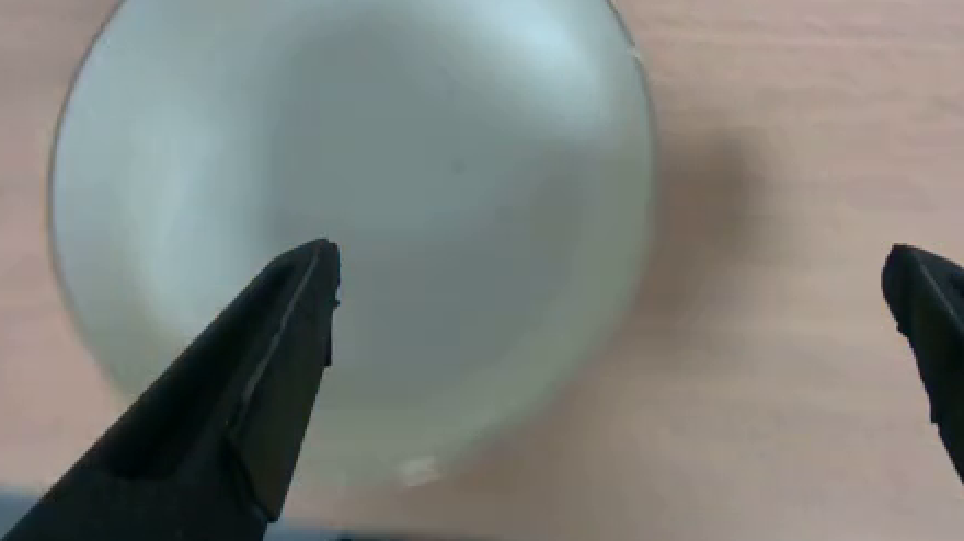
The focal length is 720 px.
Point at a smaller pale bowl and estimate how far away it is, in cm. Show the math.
Location: (358, 176)
Endpoints: (91, 53), (628, 295)
Size in the image = √((628 - 91)² + (295 - 53)²) = 589 px
True size ≈ 15.1 cm
Distance = focal length × true size / size in the image = 720 × 15.1 / 589 = 18.5 cm
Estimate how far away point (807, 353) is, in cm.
19.0
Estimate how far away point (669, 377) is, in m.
0.193
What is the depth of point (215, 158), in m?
0.199
